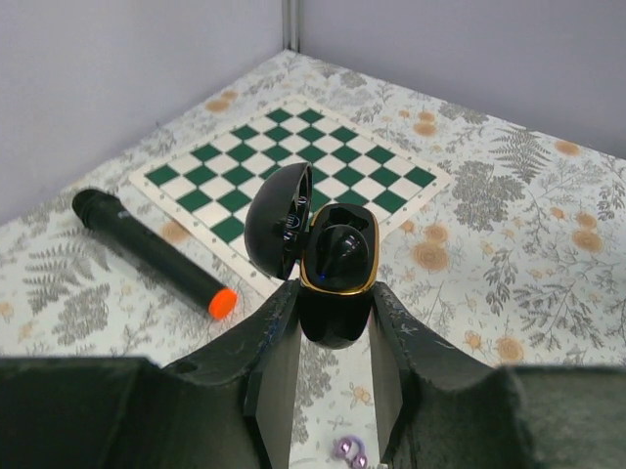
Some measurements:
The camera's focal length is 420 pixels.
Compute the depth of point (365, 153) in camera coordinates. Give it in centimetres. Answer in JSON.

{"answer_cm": 64.8}

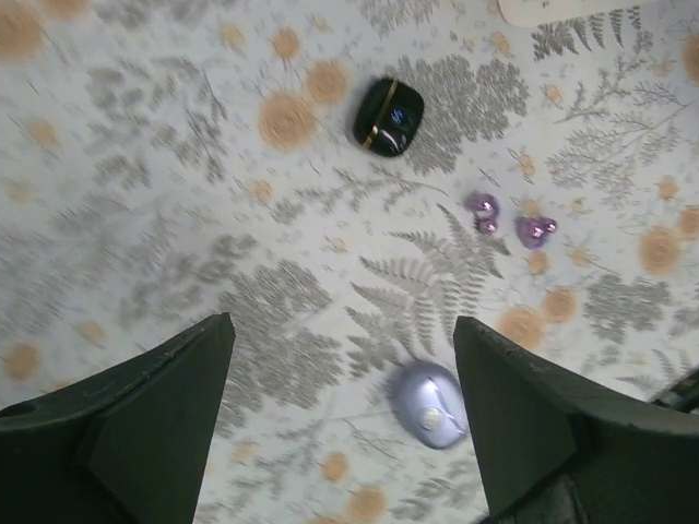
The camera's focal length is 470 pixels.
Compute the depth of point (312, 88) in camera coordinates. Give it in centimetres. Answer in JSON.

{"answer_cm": 33.5}

